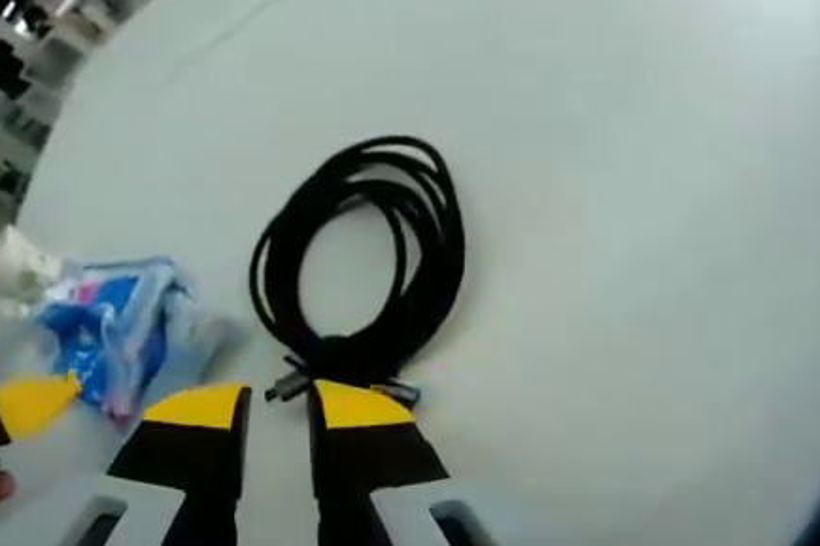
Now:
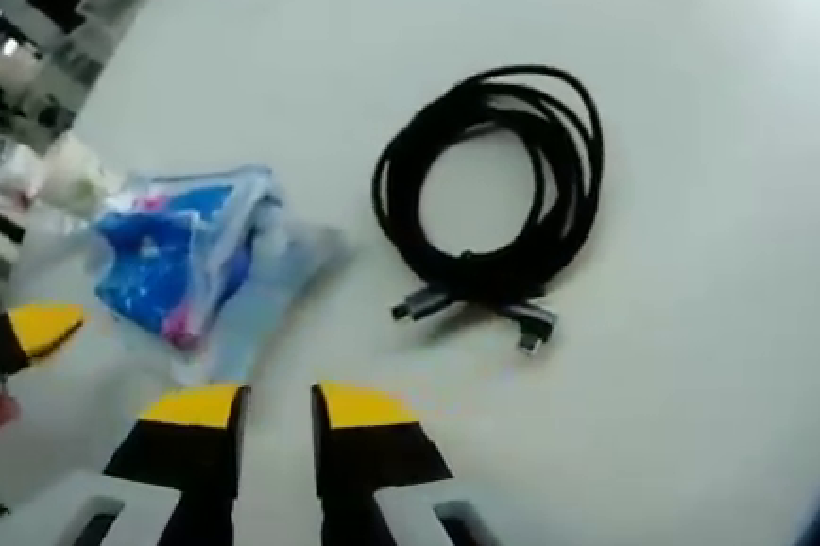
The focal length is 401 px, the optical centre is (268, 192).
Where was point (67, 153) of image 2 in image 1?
[10, 246]
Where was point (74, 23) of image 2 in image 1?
[19, 89]
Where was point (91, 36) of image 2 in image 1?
[37, 101]
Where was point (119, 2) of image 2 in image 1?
[61, 65]
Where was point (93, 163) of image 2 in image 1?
[33, 253]
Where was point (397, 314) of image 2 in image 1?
[269, 396]
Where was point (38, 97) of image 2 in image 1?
out of view
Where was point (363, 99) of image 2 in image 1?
[253, 178]
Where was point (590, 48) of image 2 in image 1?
[469, 94]
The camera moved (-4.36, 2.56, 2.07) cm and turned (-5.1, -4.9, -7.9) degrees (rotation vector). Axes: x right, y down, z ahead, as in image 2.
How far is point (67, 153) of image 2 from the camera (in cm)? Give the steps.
In image 1: (10, 246)
Lens distortion: too large to triangulate
Estimated depth ≈ 33.2 cm
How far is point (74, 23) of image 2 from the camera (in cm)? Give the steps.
In image 1: (19, 89)
Lens distortion: too large to triangulate
Estimated depth ≈ 238.4 cm
